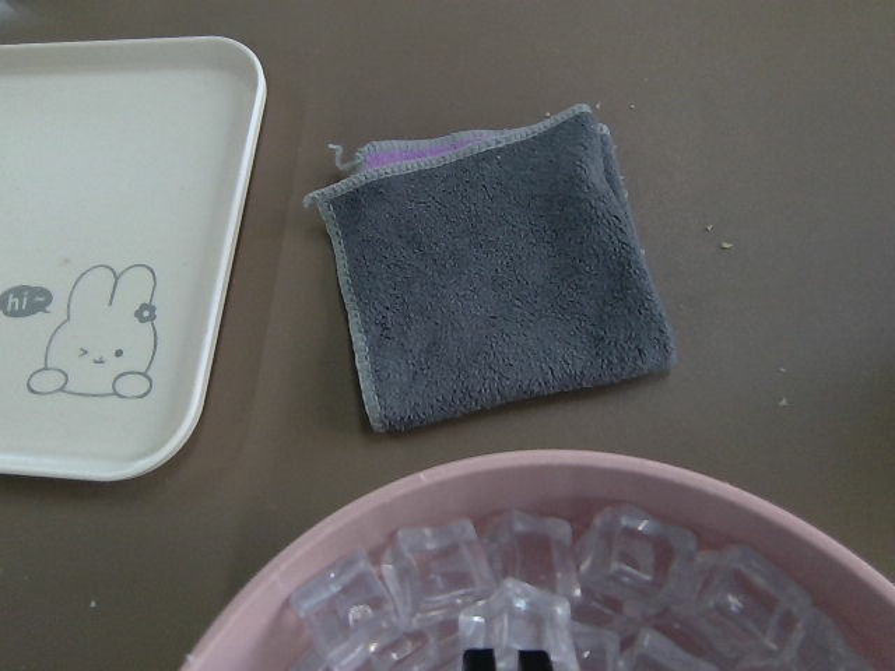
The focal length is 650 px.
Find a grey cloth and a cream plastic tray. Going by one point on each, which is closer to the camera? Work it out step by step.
Grey cloth: at (495, 283), depth ≈ 26.7 cm
Cream plastic tray: at (129, 136), depth ≈ 32.7 cm
Comparison: 26.7 < 32.7
Closer to the camera: grey cloth
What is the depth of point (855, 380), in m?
0.244
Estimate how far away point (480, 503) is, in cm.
17.6
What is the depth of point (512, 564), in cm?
18.2
